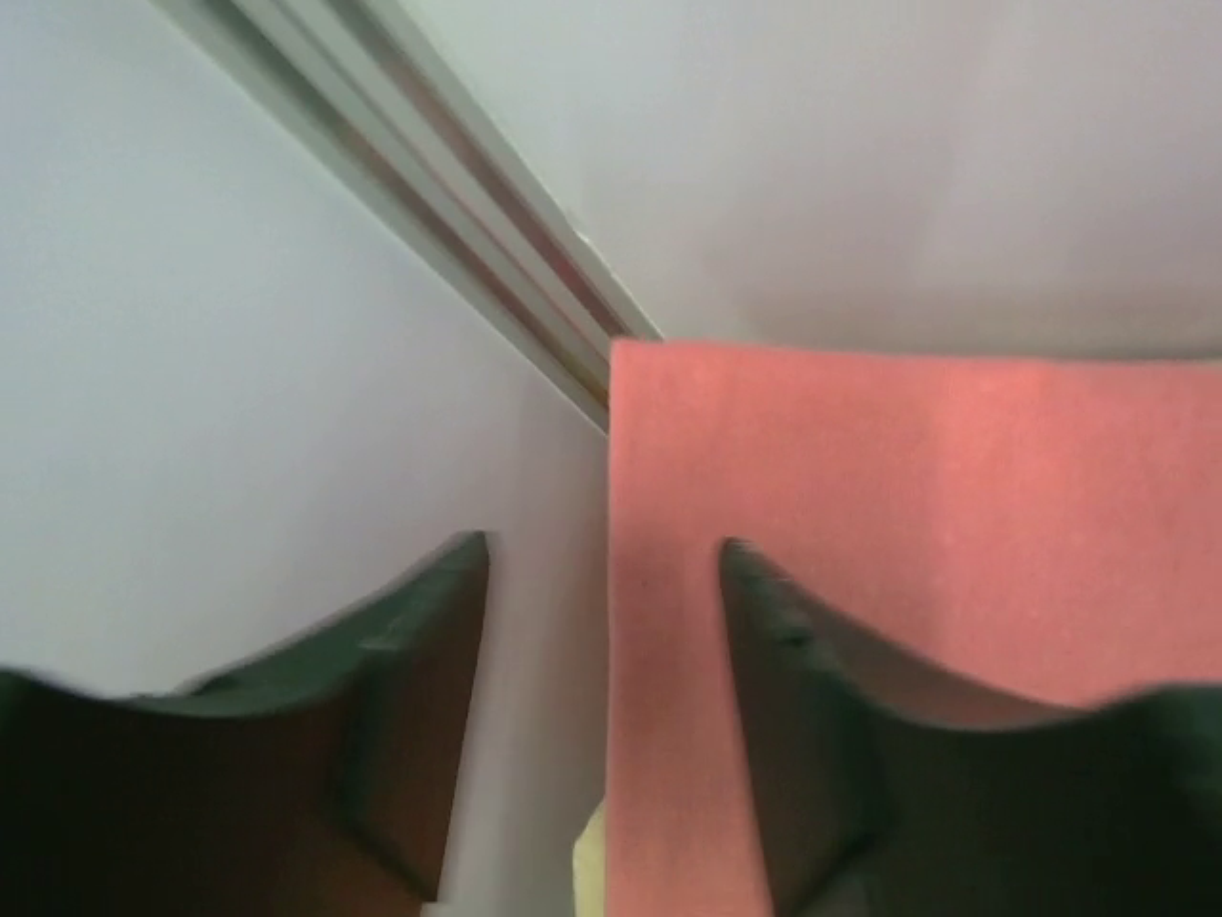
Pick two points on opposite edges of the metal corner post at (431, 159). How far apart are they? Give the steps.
Actual size ≈ 4.0 cm
Endpoints: (378, 216), (481, 109)
Size in pixels = √((481 - 378)² + (216 - 109)²) = 149 px
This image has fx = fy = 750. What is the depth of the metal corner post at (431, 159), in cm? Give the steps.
Distance from the camera = focal length × actual size / size in pixels = 750 × 4.0 / 149 = 20.1 cm
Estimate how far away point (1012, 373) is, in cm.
17.2
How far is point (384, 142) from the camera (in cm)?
18.9
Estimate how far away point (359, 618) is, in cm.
10.0
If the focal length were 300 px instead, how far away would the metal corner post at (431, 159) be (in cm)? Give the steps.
Distance from the camera = focal length × actual size / size in pixels = 300 × 4.0 / 149 = 8.1 cm
